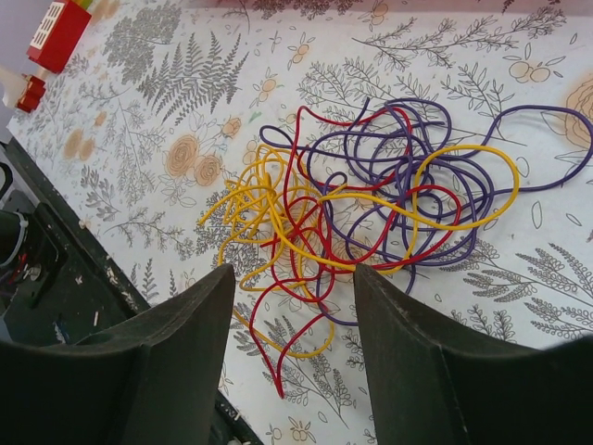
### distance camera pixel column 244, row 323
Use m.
0.232 m.

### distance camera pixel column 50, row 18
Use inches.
20.3 in.

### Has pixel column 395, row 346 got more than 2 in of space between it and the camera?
Yes.

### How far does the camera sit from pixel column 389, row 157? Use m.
0.211 m.

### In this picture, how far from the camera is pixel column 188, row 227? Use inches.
11.3 in.

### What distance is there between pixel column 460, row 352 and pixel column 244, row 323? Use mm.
187 mm.

